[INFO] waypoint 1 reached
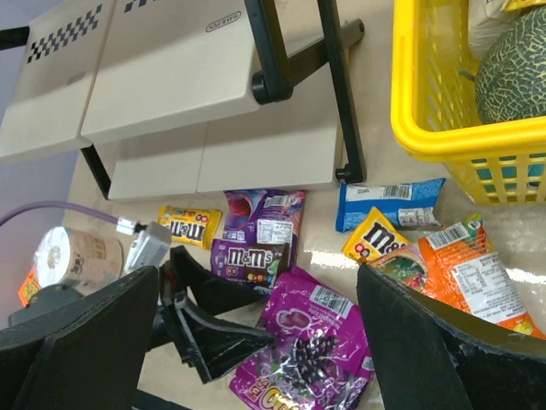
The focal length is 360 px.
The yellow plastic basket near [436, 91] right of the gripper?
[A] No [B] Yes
B

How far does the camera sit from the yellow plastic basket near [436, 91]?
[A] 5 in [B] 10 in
B

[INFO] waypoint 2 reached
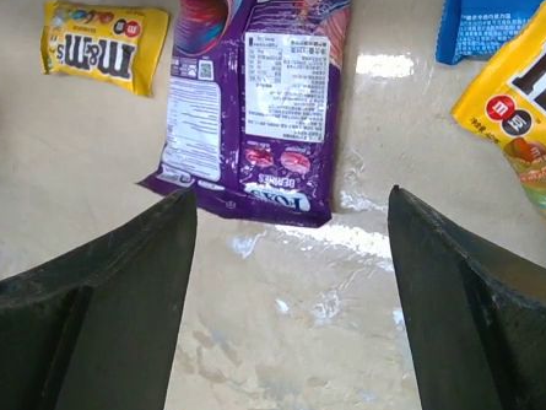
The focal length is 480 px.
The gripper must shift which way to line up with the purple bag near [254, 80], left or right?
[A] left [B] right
A

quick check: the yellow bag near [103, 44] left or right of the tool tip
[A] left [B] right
A

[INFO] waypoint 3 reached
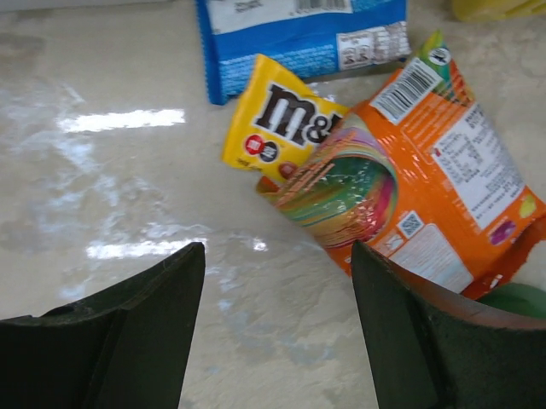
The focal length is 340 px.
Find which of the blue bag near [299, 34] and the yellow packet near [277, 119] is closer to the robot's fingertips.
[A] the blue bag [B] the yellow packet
B

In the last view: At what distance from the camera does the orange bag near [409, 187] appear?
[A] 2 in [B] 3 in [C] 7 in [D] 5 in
C

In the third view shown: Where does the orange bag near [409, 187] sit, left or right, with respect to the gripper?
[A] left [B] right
B

